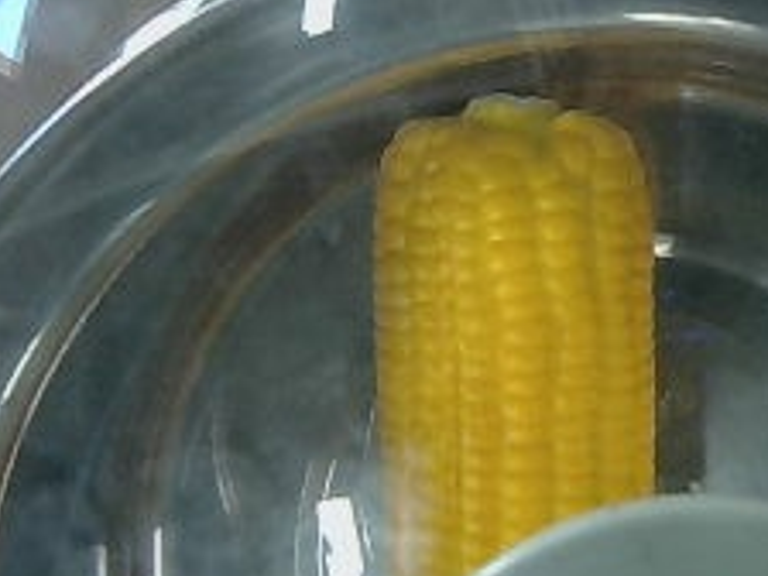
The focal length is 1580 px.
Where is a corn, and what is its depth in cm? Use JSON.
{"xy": [512, 255], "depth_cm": 26.2}
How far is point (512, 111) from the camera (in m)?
0.26
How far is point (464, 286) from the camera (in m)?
0.26
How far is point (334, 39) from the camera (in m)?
0.22
